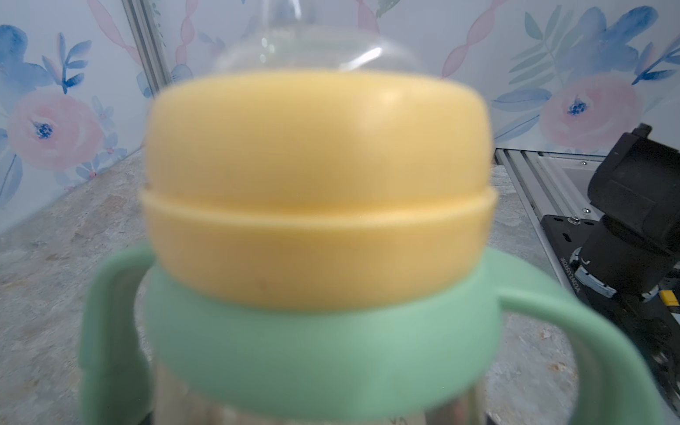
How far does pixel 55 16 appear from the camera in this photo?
437mm

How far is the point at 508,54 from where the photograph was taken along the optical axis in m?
0.49

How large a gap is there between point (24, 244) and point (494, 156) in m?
0.75

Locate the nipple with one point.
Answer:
(299,45)

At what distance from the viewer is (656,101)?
0.49 m

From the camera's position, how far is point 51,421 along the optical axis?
216mm

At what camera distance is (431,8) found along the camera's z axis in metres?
0.48

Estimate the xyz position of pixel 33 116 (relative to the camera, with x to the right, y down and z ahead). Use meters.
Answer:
(-0.480, -0.142, 0.422)

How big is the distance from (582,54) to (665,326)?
14.82 inches

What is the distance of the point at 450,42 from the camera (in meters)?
0.50

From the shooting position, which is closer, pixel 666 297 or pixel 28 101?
pixel 666 297

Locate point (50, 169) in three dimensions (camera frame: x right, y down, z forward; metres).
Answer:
(-0.484, -0.068, 0.453)

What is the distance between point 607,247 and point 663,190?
75mm

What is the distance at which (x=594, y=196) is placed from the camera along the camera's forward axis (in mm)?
293

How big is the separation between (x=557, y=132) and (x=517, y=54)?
0.15m

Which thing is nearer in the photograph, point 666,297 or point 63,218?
point 666,297

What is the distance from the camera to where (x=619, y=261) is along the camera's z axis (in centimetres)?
30.0

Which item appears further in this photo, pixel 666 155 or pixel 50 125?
pixel 50 125
